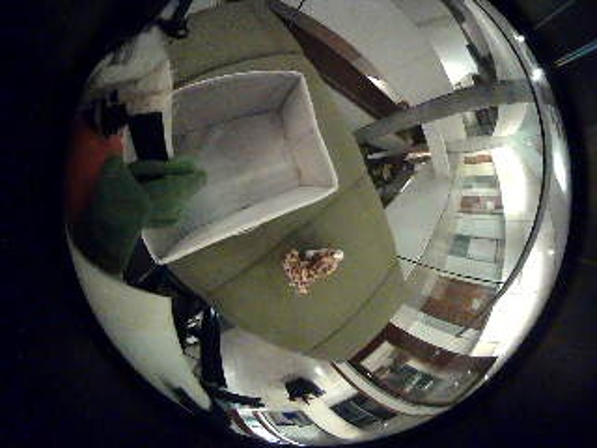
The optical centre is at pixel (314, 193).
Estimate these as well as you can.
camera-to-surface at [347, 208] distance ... 50.1 cm
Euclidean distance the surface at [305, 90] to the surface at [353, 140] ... 35.1 cm
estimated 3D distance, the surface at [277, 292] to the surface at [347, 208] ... 37.8 cm
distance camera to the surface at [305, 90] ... 22.0 cm
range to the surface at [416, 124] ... 349.6 cm
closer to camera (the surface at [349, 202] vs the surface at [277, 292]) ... The surface at [277, 292]
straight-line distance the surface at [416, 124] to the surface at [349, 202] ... 481.9 cm
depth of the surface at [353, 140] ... 52.5 cm
